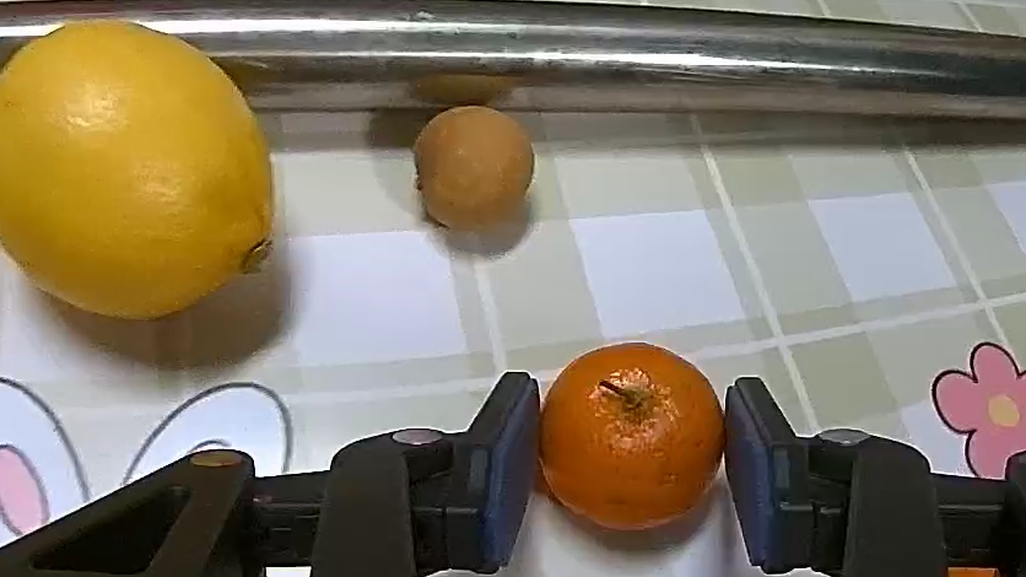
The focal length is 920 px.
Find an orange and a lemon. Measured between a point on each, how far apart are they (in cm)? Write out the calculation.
Orange: at (633, 425), depth: about 15.6 cm
Lemon: at (115, 154), depth: about 13.8 cm
Gap in the image plane: about 10.0 cm
Depth gap = 15.6 - 13.8 = 1.8 cm
Straight-line distance = sqrt(gap in the image plane^2 + depth gap^2) = sqrt(10.0^2 + 1.8^2) = 10.2 cm
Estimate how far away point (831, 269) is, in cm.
22.4
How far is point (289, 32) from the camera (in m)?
0.192
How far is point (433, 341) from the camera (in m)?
0.184
